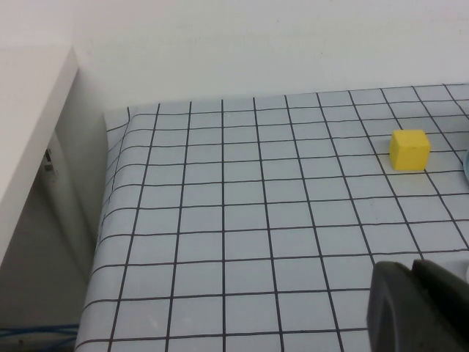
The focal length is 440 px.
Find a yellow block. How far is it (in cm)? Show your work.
Location: (410, 150)
Edges: (389, 150), (429, 150)
Size in the image = 429 - 389 = 40 px
Physical size ≈ 4.7 cm
Depth = focal length * physical size / size in the image = 440 * 4.7 / 40 = 51.7 cm
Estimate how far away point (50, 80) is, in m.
0.57
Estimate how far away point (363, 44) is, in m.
0.68
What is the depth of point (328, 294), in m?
0.43
